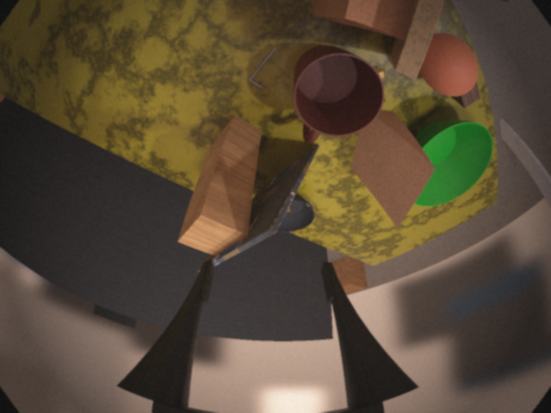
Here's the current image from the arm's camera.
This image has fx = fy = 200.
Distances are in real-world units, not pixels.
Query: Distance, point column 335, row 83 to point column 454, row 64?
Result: 14 centimeters
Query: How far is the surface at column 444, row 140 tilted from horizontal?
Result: 0°
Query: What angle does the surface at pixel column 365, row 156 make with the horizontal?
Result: 69°
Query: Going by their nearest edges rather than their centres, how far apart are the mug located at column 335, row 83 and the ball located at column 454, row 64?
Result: 6 centimeters
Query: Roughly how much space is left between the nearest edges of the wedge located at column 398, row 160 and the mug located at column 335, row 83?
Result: 3 centimeters
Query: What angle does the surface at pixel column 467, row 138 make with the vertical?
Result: 35°
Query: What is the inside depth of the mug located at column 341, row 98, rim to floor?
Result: 7 centimeters
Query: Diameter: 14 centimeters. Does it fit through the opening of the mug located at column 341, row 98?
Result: no
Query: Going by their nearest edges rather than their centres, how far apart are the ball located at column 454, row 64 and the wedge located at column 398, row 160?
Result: 6 centimeters
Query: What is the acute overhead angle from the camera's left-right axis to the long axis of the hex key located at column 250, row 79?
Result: 53°
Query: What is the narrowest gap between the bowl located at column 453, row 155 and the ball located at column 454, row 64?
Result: 3 centimeters
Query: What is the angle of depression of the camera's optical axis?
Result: 37°
